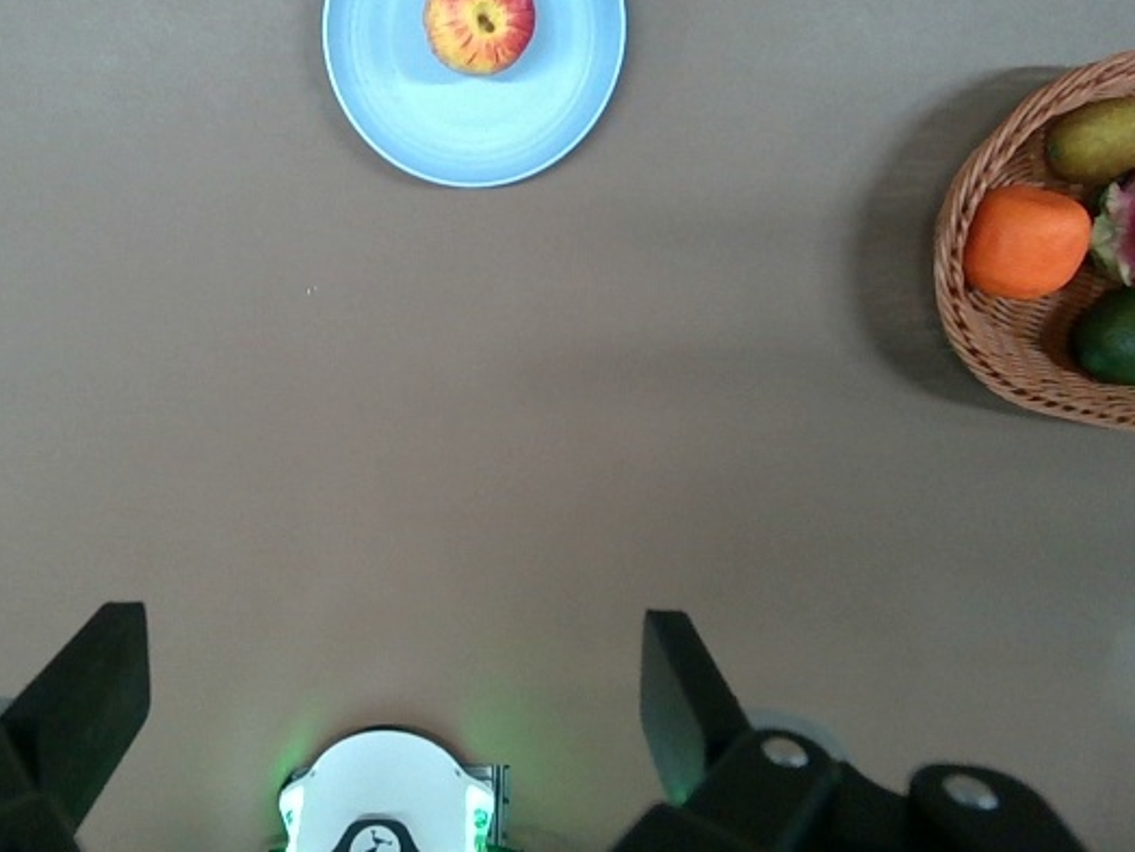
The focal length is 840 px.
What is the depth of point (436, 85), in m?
0.57
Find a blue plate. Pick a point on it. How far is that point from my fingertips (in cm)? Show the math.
Where the fingertips would meet: at (396, 658), depth ≈ 16.4 cm
Blue plate: at (458, 131), depth ≈ 57.9 cm
Ahead = object depth − fingertip depth = 57.9 − 16.4 = 41.5 cm
Right of the fingertips ≈ 1.7 cm
Down from the fingertips ≈ -20.7 cm
Total distance = √(ahead² + right² + down²) = √(41.5² + 1.7² + (-20.7)²) = 46.4 cm
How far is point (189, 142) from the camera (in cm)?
59.0
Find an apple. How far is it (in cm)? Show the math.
Position in the image: (477, 11)
Edge pixels: (423, 15), (533, 15)
Apparent size = 533 − 423 = 110 px
Actual size ≈ 6.7 cm
Distance = focal length × actual size ÷ apparent size = 840 × 6.7 ÷ 110 = 51.2 cm
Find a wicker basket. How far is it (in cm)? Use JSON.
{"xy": [1012, 343], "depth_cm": 60.3}
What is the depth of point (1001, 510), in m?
0.67
